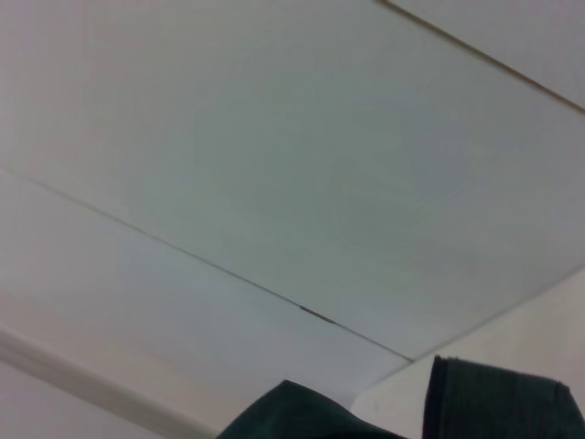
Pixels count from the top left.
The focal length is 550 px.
Q1. Quick one: how much further out is pixel (124, 340) than pixel (58, 220) in mm? Number only.
A1. 241

Q2. Answer this for the image: pixel (76, 139) closer to the camera than pixel (139, 347)? (Y/N)
A2. Y

Q3. How long would a straight line from pixel (339, 180) to pixel (124, 340) be in mm? Number only.
A3. 557

